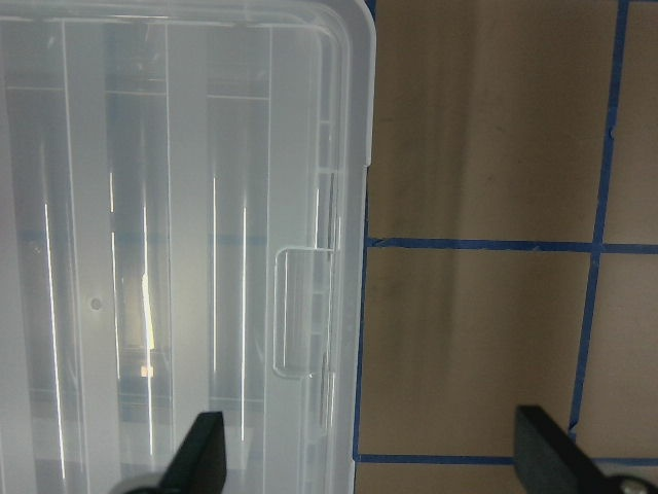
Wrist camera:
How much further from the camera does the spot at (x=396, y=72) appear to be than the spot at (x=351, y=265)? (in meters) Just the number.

0.137

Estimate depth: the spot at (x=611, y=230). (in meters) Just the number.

0.481

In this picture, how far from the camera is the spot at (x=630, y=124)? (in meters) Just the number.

0.463

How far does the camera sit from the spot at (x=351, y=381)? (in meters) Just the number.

0.334

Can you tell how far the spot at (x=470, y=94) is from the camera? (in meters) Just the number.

0.457

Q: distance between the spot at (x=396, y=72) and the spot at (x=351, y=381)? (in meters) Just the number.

0.289

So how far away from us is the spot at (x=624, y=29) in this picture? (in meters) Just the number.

0.447

